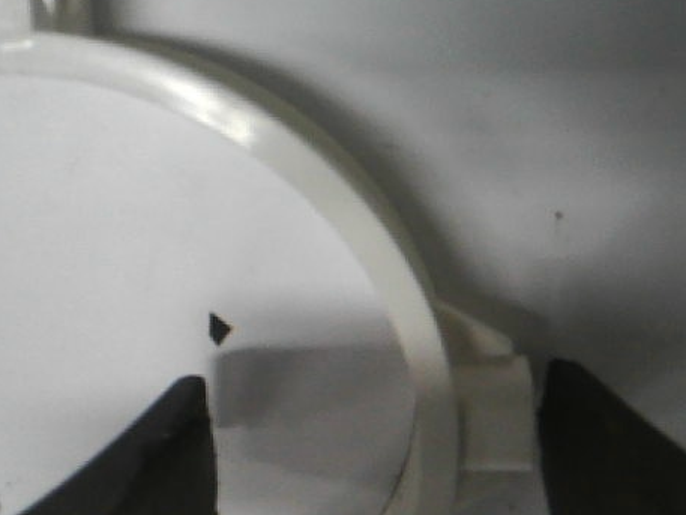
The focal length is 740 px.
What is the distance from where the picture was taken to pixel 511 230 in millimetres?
126

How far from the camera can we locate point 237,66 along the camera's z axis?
12.2cm

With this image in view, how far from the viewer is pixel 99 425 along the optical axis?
0.139 metres

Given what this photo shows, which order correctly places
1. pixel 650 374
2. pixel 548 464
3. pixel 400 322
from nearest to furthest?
pixel 548 464 < pixel 400 322 < pixel 650 374

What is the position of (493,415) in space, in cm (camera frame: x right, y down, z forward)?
(2.0, 2.0, 9.7)

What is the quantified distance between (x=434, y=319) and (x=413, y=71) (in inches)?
1.62

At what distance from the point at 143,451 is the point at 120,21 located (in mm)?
69

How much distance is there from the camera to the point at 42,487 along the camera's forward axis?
143 millimetres

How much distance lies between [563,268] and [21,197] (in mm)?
94

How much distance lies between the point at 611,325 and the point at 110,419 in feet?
0.301

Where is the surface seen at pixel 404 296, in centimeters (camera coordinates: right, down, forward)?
(0.9, 0.6, 10.9)

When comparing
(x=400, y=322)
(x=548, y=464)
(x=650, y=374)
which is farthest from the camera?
(x=650, y=374)

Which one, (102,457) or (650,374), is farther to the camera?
(650,374)

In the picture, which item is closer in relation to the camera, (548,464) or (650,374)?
(548,464)

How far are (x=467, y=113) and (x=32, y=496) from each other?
0.349 feet

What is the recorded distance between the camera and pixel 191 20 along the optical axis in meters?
0.120

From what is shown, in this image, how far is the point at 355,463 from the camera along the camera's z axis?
0.139 m

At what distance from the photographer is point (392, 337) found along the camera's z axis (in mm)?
132

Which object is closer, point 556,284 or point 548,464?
point 548,464

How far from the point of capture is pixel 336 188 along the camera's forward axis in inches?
4.13

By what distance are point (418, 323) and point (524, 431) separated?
2.5cm

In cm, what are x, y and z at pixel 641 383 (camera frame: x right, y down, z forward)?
(5.3, 2.2, 13.2)

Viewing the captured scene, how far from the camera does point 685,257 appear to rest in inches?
4.96
